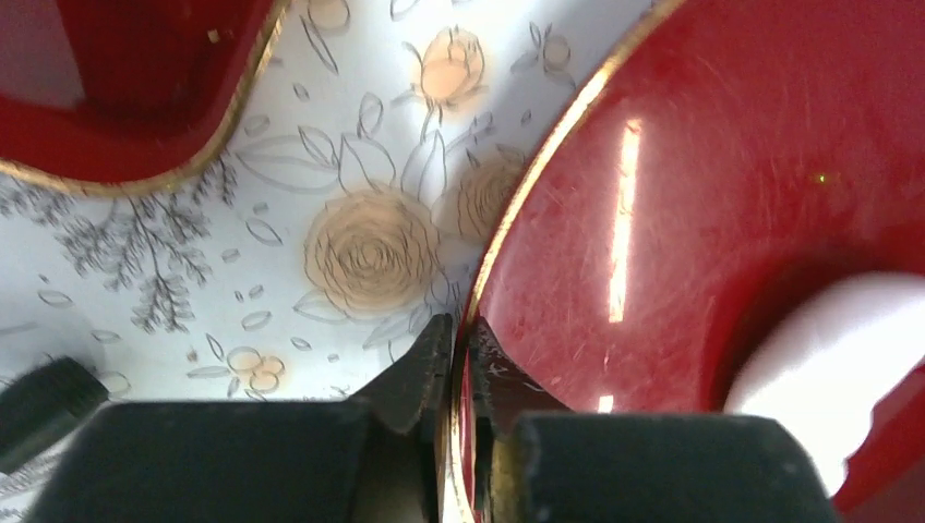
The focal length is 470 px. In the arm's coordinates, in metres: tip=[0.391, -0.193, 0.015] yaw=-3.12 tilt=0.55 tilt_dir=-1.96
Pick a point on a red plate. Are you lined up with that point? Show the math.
Red plate: pixel (127, 73)
Going straight down, the gripper lands at: (454, 318)
Error right in the picture ≈ -0.077 m
Error up in the picture ≈ 0.074 m
Picture right, in the arm's axes = (cos(yaw), sin(yaw)) = (cos(-3.12), sin(-3.12)) = (-1.000, -0.022)
Picture up, in the arm's axes = (-sin(yaw), cos(yaw)) = (0.022, -1.000)
Move = error right × picture right + error up × picture up = -0.077 × (-1.000, -0.022) + 0.074 × (0.022, -1.000) = (0.079, -0.072) m
New position = tip + move = (0.391, -0.193) + (0.079, -0.072) = (0.470, -0.265) m
Distance to move = √(0.079² + (-0.072)²) = 0.107 m
Lined up (within 0.02 m)? 0.107 ≥ 0.02, so no
